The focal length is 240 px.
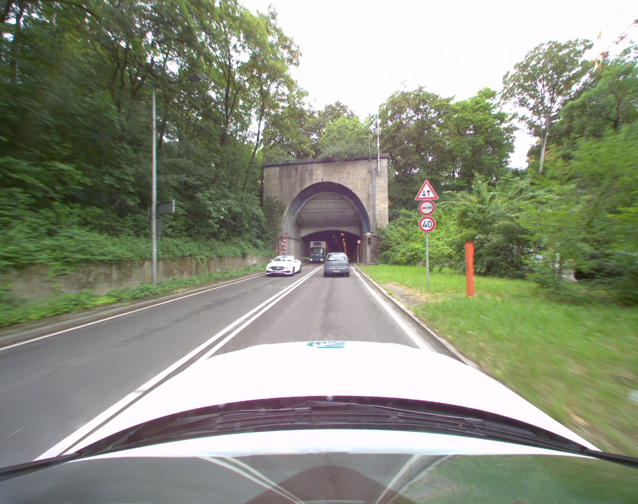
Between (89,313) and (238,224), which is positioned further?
(238,224)

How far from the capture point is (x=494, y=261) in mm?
12786

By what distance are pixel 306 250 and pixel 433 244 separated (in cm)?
2660

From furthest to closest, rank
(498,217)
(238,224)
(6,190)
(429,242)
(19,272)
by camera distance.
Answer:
(429,242), (238,224), (498,217), (6,190), (19,272)

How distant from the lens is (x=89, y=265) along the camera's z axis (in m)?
7.54

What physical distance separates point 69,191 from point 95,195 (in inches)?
167

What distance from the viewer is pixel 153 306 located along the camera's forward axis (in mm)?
7181

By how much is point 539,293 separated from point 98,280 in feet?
44.9

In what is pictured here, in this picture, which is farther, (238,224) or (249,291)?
(238,224)

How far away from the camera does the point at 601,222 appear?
23.0 feet

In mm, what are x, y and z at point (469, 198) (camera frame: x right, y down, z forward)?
(8779, -3106, 14337)

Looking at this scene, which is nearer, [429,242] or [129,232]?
[129,232]

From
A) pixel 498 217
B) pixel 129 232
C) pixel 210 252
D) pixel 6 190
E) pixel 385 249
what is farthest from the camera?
pixel 385 249

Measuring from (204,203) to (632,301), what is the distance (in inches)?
691

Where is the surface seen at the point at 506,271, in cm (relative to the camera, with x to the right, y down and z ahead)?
(905, 100, 1182)

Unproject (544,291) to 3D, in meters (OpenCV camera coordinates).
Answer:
(6.23, 1.14, 6.72)

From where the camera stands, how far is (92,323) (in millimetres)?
5432

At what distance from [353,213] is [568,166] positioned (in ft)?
95.8

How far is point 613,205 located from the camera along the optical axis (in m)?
6.37

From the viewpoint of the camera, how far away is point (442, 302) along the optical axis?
561 cm

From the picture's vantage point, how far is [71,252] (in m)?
7.04

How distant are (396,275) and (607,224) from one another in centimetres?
850

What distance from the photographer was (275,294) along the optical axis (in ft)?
29.3
